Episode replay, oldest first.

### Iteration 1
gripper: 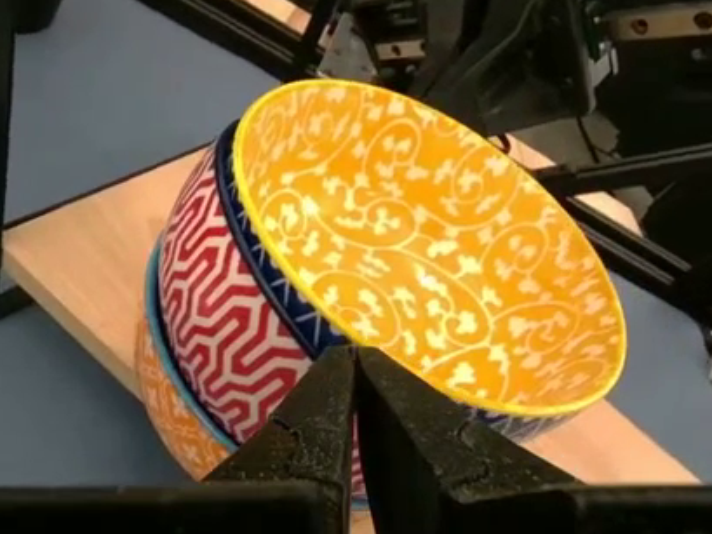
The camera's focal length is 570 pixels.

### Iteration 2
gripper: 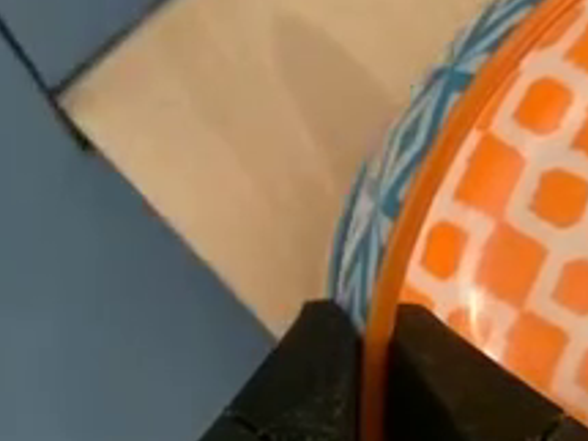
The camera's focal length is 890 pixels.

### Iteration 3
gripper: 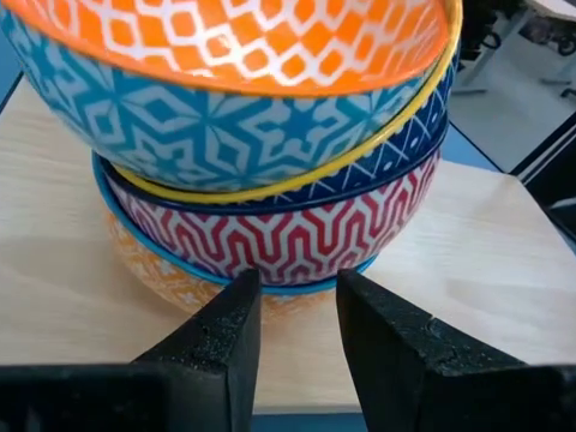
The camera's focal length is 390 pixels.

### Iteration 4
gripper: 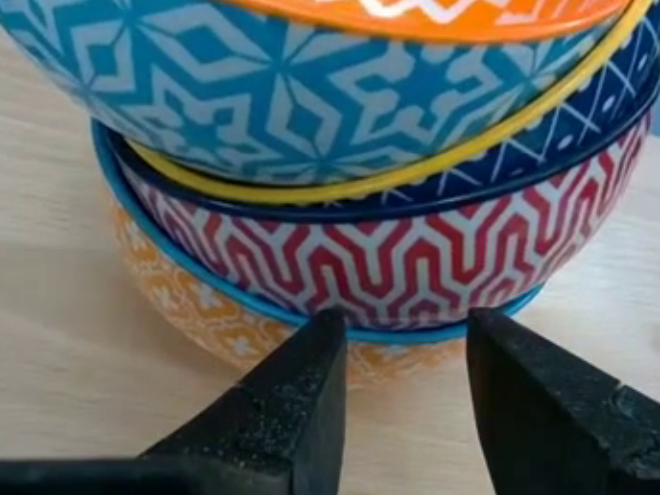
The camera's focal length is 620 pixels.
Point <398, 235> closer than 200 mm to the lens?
Yes
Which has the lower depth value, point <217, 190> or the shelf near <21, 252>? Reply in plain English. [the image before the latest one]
Comparing how far point <217, 190> and the shelf near <21, 252> are from the camera, the nearer is point <217, 190>.
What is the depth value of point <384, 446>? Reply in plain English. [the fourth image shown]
In camera coordinates, point <384, 446> has a depth of 175 mm.
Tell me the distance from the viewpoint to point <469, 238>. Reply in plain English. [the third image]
The z-distance from the camera to point <469, 238> is 271 mm.
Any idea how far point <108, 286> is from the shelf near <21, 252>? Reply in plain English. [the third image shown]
Taking depth into account, point <108, 286> and the shelf near <21, 252> are 39 mm apart.
